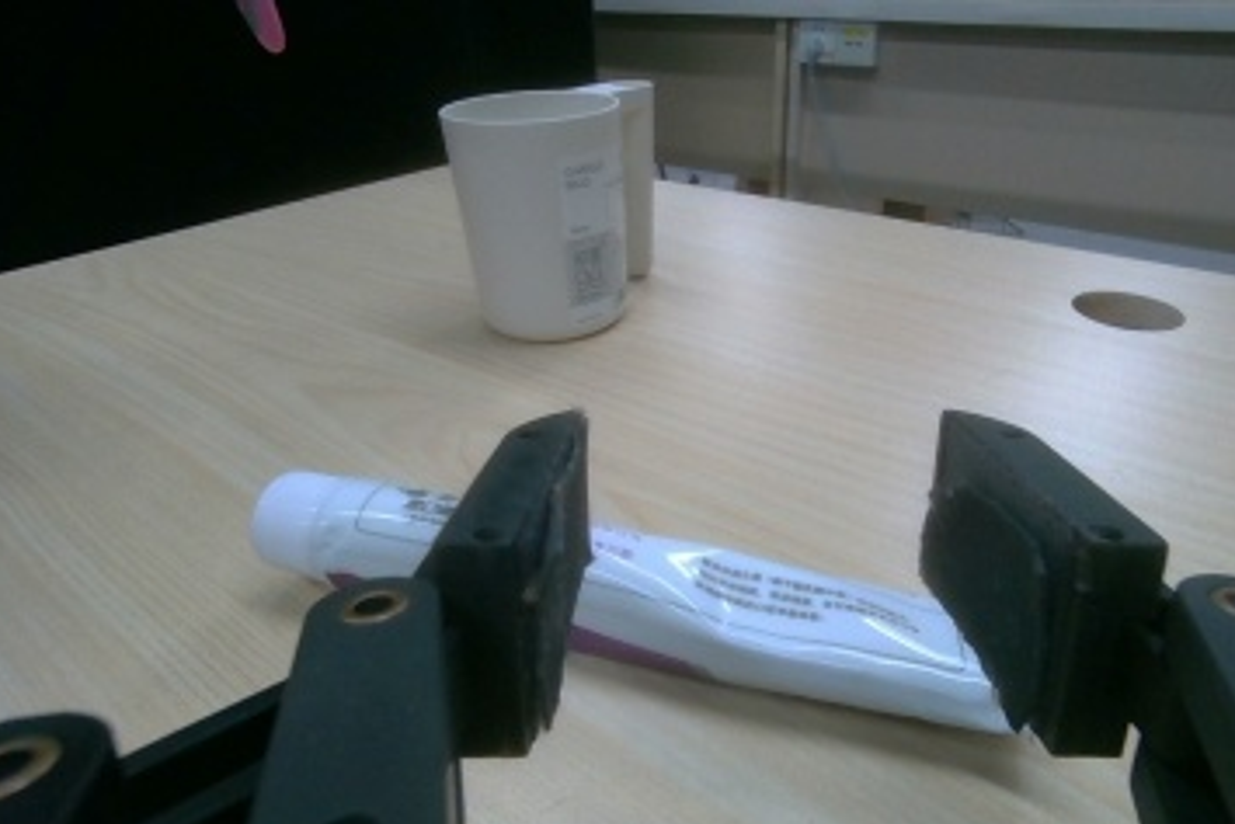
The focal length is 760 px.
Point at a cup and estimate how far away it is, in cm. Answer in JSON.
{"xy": [530, 140], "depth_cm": 29.3}
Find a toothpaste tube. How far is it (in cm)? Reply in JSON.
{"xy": [694, 610], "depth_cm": 17.3}
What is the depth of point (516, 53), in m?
1.237
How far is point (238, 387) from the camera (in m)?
0.314
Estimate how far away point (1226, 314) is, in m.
0.363
